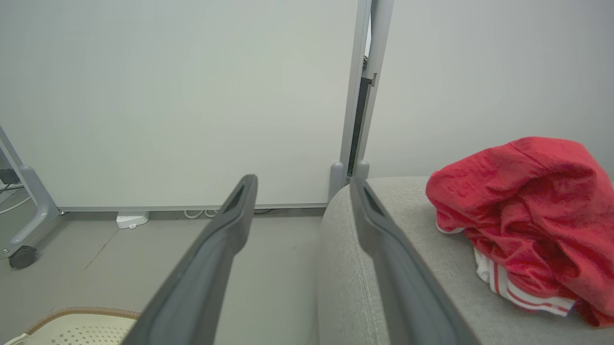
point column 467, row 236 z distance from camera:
28.6 centimetres.
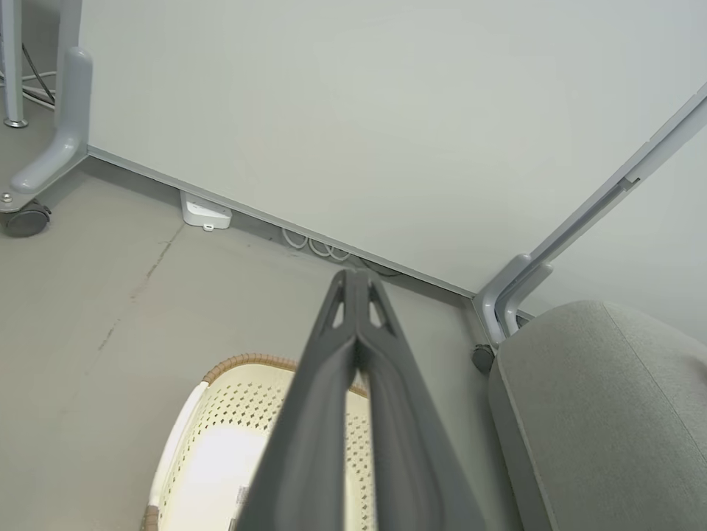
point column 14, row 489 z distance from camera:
36.9 centimetres.
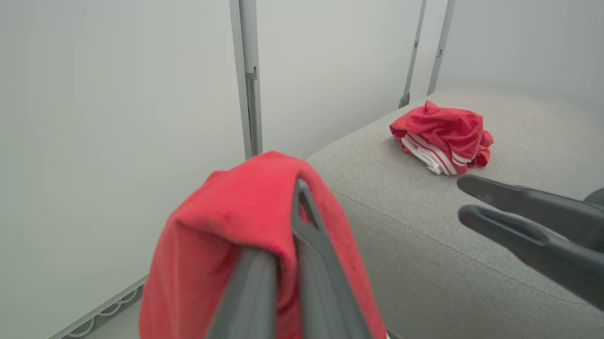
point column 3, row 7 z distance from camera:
33.1 centimetres.
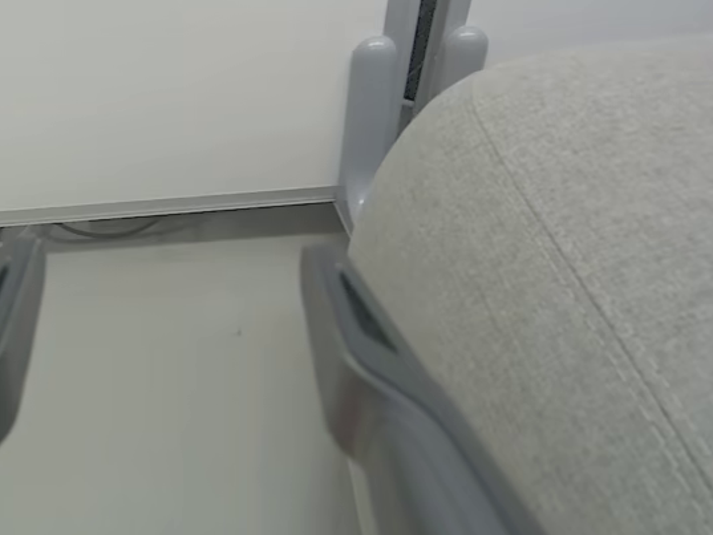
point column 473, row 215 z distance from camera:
28.3 centimetres.
